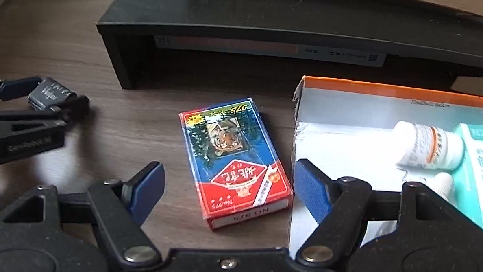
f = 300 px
Is the card pack's width bigger than 0.024 meters?

Yes.

How far is the white bottle from where the picture was taken?

Its depth is about 0.183 meters.

The black riser @ [308, 19] to the open cardboard box @ [410, 95], how far?

approx 0.098 meters

